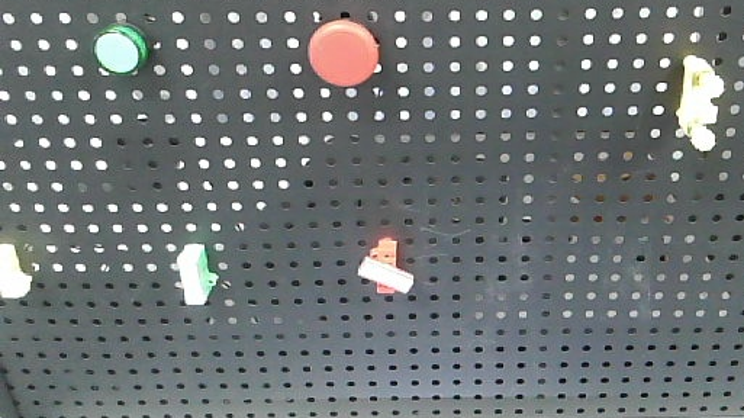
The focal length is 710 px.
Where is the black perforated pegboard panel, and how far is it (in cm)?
(318, 121), 43.9 cm
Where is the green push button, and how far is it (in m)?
(119, 50), 0.405 m
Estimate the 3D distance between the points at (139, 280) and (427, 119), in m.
0.234
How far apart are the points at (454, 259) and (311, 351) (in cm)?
13.2
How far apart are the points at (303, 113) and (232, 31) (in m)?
0.063
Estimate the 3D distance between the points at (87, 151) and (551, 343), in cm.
34.0
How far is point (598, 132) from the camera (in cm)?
44.7
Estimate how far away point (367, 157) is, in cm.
45.3
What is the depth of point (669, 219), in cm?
47.8
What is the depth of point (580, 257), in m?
0.488
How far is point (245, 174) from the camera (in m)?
0.454
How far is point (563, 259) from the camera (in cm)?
49.0
